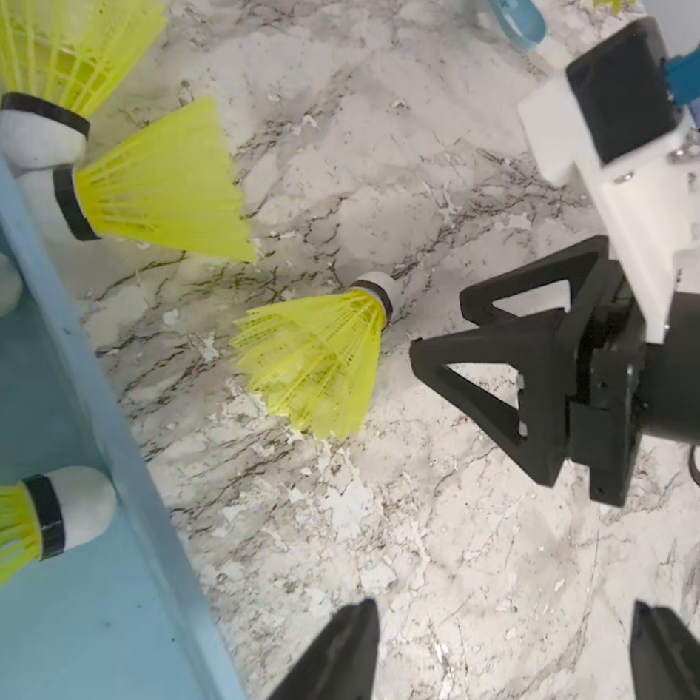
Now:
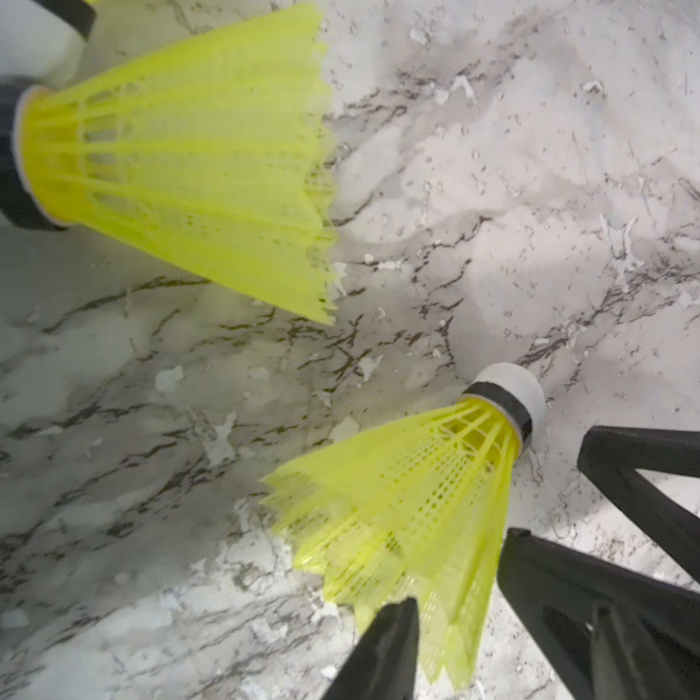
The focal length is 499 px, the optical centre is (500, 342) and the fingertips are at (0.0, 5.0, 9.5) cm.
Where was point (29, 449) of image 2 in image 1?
[104, 362]
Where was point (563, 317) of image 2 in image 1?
[411, 249]
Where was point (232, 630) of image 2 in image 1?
[241, 450]
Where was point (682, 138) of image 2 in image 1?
[472, 123]
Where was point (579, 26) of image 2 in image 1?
[379, 67]
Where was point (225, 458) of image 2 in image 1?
[213, 356]
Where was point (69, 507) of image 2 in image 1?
[132, 391]
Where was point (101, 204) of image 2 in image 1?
[126, 214]
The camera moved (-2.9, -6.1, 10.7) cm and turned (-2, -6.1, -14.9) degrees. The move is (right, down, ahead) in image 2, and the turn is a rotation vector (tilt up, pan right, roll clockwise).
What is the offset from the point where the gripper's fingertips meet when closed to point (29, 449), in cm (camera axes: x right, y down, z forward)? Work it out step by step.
Same point in image 1: (104, 362)
Lens distortion: small
Corrected for the turn = (104, 362) rotated by (2, 6.1, 14.9) degrees = (192, 255)
Parallax in y = 255 − 449 = -194 px
Pixels from centre = 255 − 342 = -87 px
Depth = (focal length × move down − pixels from centre × move ahead) / parallax = (499 × (-6.1) − (-87) × 10.7) / (-194) = (-3043.9 − (-930.9)) / (-194) = -2113 / (-194) = 10.9 cm
Right of the camera = (x − centre x) × depth / focal length = (29 − 500) × 10.9 / 499 = -10.3 cm
Down from the camera = (y − centre y) × depth / focal length = (449 − 342) × 10.9 / 499 = 2.3 cm
Offset = (right, down, depth) − fingertips = (-10.3, 2.3, 10.9) − (0.0, 5.0, 9.5) = (-10.3, -2.7, 1.4) cm
Between the fingers? no
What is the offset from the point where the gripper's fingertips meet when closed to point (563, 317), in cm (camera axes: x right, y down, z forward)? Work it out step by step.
Same point in image 1: (411, 249)
Lens distortion: small, but non-square pixels can throw off triangulation
Depth by eye ≈ 19.2 cm
Right of the camera = (x − centre x) × depth / focal length = (563 − 500) × 19.2 / 499 = 2.4 cm
Down from the camera = (y − centre y) × depth / focal length = (317 − 342) × 19.2 / 499 = -1.0 cm
Offset = (right, down, depth) − fingertips = (2.4, -1.0, 19.2) − (0.0, 5.0, 9.5) = (2.4, -6.0, 9.7) cm
Between the fingers? no
